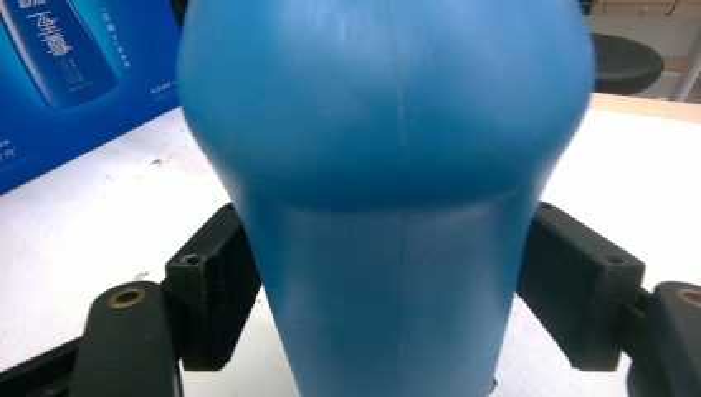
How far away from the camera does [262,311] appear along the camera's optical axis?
0.20 metres

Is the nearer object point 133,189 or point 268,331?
point 268,331

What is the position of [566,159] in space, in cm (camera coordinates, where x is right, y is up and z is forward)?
(17.5, 3.1, 28.8)

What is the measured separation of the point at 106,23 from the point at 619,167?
0.47 m

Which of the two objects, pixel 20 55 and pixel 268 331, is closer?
pixel 268 331

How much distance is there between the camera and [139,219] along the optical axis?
270mm

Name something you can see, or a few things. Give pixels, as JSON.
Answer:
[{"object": "close blue bottle", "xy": [389, 166]}]

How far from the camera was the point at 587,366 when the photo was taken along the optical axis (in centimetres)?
7.0

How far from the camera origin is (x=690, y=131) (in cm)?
30.6

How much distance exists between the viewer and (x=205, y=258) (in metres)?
0.07

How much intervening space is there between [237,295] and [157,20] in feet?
1.35

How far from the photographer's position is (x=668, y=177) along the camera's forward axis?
262mm

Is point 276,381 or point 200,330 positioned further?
point 276,381

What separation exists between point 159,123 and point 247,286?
37.9 cm

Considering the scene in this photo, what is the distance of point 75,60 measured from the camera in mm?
325

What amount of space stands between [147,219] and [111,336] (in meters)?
0.25

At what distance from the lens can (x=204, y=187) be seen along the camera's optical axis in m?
0.29

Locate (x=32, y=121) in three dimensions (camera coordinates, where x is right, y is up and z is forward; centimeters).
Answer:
(-27.7, 6.7, 31.2)
